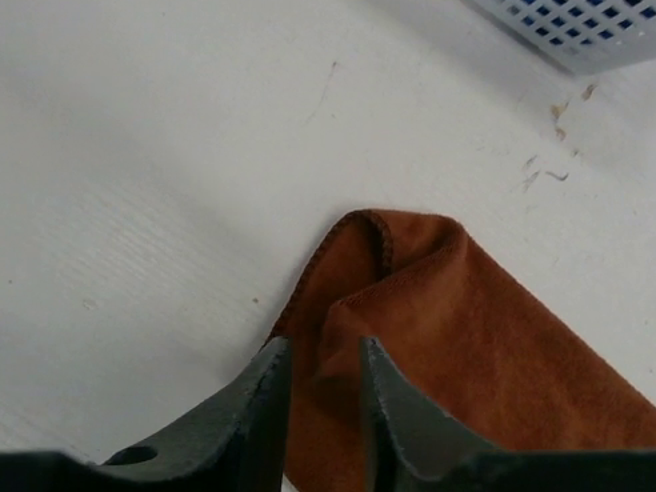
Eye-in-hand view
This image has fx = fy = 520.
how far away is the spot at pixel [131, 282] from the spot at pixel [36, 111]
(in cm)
Estimated: 7.8 cm.
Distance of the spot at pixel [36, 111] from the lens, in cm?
Around 21.3 cm.
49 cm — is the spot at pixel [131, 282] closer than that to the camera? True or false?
True.
